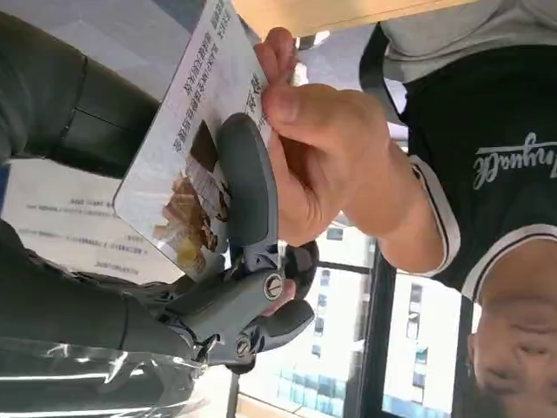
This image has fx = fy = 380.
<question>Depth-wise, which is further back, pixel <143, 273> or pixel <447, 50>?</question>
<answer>pixel <143, 273></answer>
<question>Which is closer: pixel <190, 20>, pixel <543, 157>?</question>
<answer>pixel <543, 157></answer>
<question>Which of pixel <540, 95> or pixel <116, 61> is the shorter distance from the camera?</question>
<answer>pixel <540, 95></answer>
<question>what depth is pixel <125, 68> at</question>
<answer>2.21 metres</answer>
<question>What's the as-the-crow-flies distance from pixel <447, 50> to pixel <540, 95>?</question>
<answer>0.18 metres</answer>
